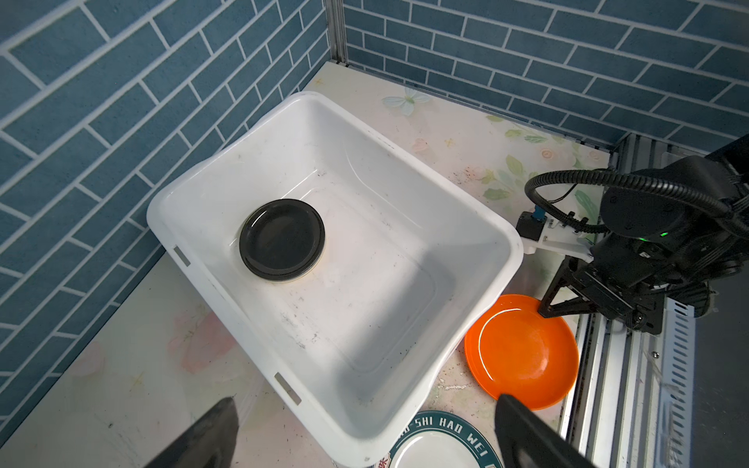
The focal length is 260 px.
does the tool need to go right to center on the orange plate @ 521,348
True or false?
true
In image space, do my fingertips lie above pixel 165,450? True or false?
True.
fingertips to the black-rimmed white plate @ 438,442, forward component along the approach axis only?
Something like 15.3 cm.
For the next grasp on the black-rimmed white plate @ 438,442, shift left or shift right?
Pretty sure it's right.
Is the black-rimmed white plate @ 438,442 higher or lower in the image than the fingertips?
The black-rimmed white plate @ 438,442 is lower in the image.
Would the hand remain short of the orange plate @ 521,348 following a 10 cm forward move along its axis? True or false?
true
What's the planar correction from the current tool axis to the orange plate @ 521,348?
Move 24.1 cm to the right and 20.5 cm down.
